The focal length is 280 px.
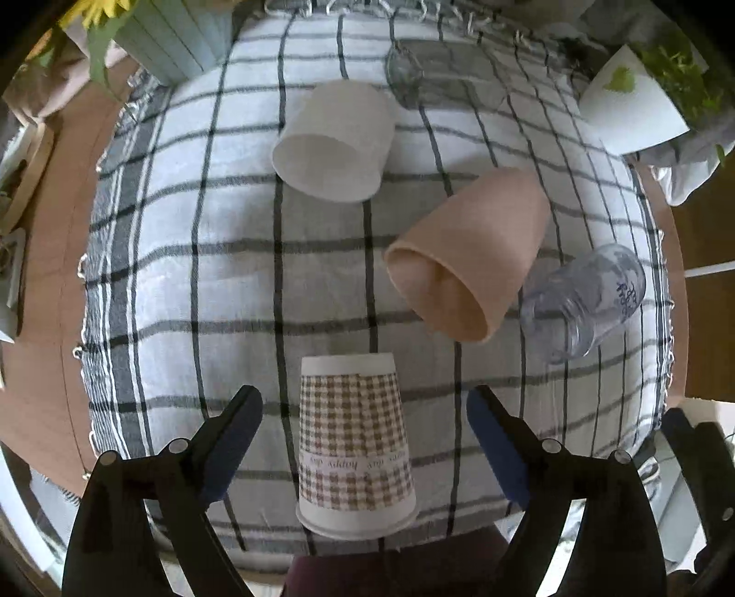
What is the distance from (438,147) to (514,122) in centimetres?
11.6

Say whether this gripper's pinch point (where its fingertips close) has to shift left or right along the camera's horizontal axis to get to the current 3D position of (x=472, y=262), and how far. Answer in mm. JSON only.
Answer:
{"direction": "right", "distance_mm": 49}

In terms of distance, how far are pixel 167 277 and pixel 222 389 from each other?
89 millimetres

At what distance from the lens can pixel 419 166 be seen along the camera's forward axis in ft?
0.644

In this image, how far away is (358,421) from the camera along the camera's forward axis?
0.124 metres

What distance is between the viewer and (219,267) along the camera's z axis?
172mm

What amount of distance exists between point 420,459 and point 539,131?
1.140 feet

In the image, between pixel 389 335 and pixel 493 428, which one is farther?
pixel 389 335

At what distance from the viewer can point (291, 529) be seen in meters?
0.168

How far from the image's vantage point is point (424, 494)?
7.20 inches

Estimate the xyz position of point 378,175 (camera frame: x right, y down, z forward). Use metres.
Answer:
(0.008, -0.076, 0.145)

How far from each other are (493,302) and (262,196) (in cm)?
16.2

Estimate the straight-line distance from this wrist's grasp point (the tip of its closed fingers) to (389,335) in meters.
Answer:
0.061

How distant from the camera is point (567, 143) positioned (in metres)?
0.228

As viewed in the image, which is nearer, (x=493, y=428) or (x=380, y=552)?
(x=493, y=428)

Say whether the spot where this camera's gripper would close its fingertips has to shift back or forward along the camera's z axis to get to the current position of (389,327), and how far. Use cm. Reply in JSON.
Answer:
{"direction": "forward", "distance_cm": 5.6}

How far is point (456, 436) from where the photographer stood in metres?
0.188

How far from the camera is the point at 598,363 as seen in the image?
0.212 meters

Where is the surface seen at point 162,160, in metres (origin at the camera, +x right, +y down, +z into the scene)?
(-0.172, -0.129, 0.168)

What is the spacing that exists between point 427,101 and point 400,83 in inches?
1.35

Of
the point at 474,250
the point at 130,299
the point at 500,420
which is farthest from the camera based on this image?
the point at 130,299

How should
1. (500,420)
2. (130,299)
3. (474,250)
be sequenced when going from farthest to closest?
(130,299)
(474,250)
(500,420)

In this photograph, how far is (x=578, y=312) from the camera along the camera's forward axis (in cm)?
14.1

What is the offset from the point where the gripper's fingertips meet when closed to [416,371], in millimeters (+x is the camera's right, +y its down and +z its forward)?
(36, 6, 57)

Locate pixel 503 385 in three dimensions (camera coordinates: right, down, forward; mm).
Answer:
(108, 57, 195)

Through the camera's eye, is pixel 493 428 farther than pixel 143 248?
No

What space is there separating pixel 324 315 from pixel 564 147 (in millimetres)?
329
